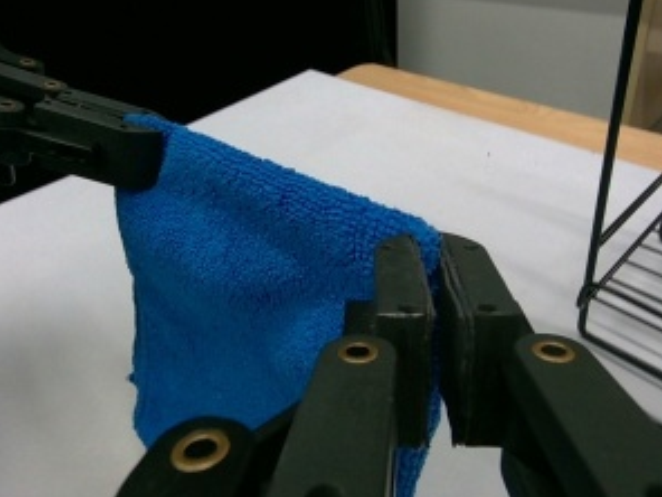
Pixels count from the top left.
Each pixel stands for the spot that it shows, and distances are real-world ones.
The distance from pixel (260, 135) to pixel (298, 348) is 45 centimeters.
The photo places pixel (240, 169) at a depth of 16 centimeters.
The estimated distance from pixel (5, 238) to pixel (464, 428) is 50 centimeters.
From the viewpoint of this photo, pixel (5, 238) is 47 centimeters away.
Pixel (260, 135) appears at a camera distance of 55 centimeters.
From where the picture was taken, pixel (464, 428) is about 8 centimeters away.
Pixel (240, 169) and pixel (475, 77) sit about 173 centimeters from each other.
